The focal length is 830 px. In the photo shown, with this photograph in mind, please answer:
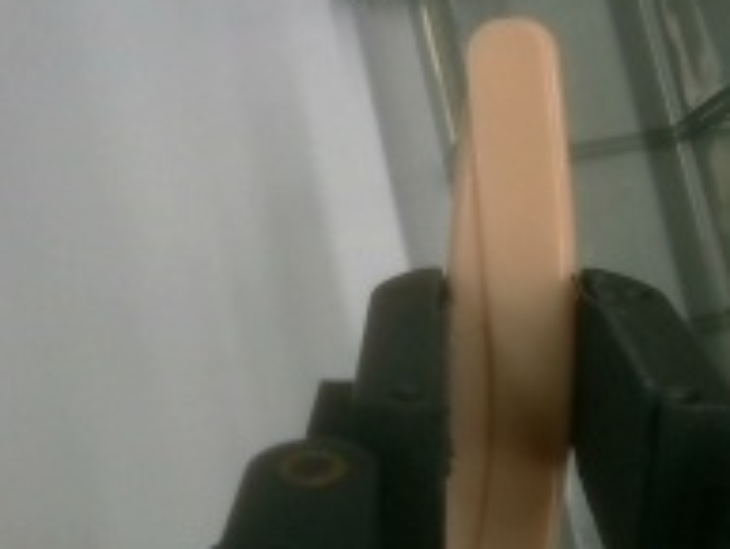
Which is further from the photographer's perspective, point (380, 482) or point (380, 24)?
point (380, 24)

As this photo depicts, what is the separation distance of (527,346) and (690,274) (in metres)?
0.131

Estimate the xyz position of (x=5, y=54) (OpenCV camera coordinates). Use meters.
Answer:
(-0.082, -0.050, 0.195)

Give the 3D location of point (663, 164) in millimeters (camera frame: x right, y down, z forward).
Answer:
(75, -28, 201)

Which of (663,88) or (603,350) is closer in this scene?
(603,350)

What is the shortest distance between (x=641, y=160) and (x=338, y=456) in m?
0.157

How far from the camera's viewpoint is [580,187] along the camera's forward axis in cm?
19.9

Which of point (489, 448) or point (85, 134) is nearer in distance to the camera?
point (489, 448)

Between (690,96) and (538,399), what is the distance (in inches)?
5.51

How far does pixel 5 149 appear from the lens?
193 mm

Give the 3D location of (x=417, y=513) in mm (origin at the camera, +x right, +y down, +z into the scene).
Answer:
(5, 20, 70)

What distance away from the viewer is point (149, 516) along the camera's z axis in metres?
0.185

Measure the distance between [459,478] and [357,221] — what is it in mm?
112

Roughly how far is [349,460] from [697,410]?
0.029 m

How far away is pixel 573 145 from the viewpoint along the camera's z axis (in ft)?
0.657

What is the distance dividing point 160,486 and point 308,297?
5.3 cm

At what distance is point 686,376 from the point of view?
7.0 cm

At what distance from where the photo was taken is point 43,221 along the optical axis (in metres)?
0.191

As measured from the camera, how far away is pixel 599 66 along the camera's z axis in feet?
0.667

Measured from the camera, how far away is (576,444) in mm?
86

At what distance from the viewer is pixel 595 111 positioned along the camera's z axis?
0.662ft
